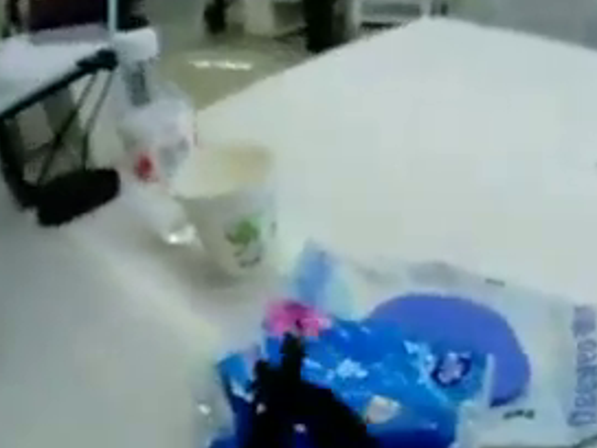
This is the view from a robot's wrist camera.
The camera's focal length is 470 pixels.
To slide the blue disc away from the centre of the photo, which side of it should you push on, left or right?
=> left
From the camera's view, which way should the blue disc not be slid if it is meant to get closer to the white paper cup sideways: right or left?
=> right
